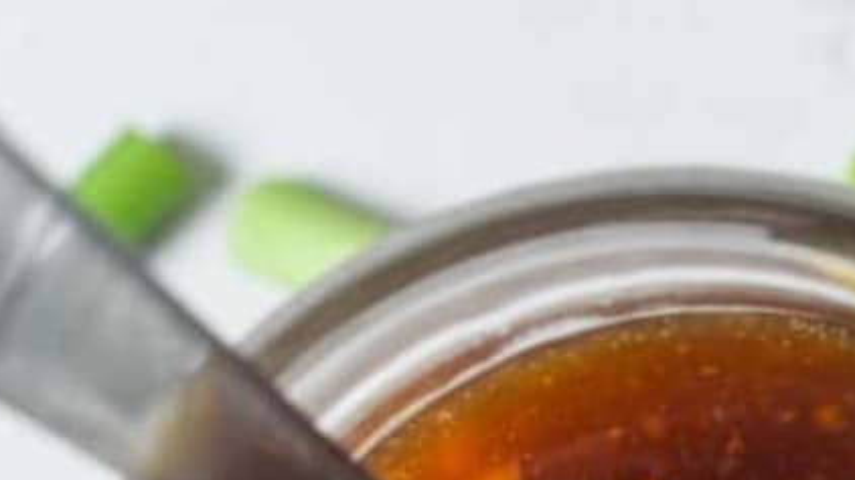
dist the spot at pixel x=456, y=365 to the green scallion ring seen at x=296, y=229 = 2.3 centimetres.
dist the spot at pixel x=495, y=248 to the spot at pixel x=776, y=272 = 1.8 centimetres.
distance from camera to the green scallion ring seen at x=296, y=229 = 28.6 centimetres.
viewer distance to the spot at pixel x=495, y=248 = 26.0 centimetres.
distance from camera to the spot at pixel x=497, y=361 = 26.7 centimetres.
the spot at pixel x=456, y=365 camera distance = 26.9 centimetres.
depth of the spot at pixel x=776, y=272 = 26.5 centimetres.
